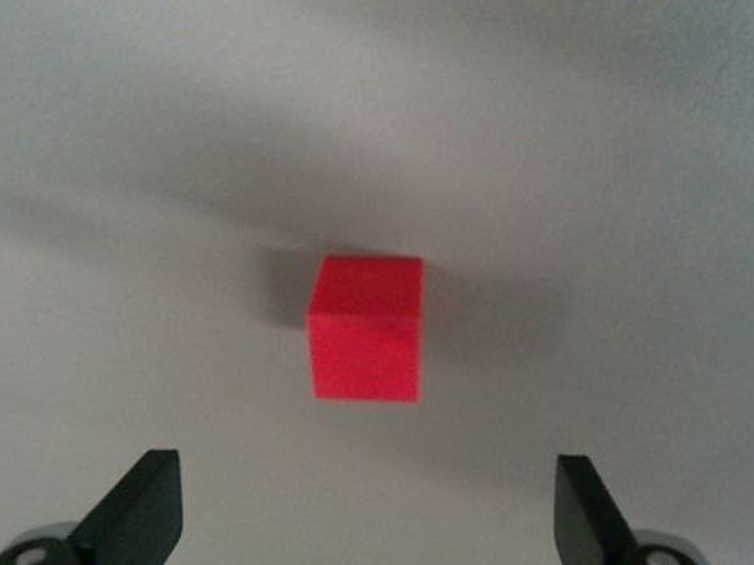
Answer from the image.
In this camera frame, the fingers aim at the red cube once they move up.
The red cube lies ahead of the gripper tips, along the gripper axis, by 0.022 metres.
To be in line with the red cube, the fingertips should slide 0.002 metres left.
